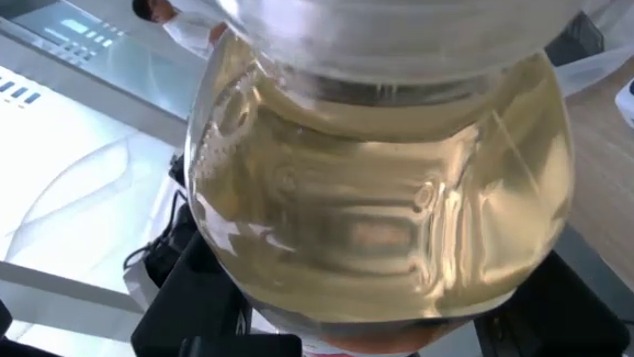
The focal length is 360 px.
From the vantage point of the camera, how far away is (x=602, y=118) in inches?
16.51

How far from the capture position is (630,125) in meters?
0.392

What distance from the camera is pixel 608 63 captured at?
392mm

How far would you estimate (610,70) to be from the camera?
393mm

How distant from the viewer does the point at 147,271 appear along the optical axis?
2.204ft

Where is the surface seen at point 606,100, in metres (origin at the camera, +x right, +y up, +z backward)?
(0.346, 0.093, -0.424)

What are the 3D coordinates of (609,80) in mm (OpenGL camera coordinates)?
(352, 117, -426)

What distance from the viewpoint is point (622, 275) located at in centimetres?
33.7

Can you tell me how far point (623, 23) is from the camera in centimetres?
41.3

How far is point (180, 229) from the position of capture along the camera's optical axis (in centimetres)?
66.0

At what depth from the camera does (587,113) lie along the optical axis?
43.7cm
